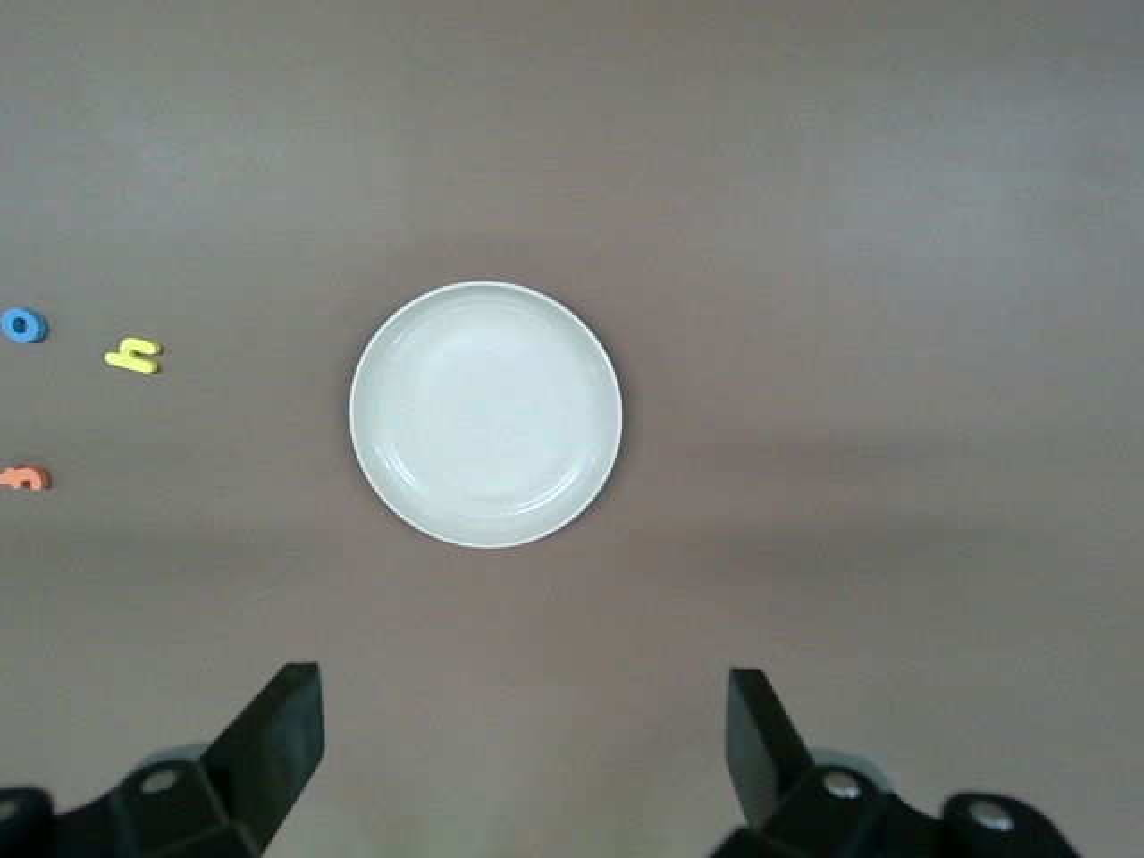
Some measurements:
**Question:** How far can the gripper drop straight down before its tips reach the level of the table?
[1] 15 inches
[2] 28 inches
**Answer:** 1

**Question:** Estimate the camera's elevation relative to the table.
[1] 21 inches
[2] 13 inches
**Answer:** 1

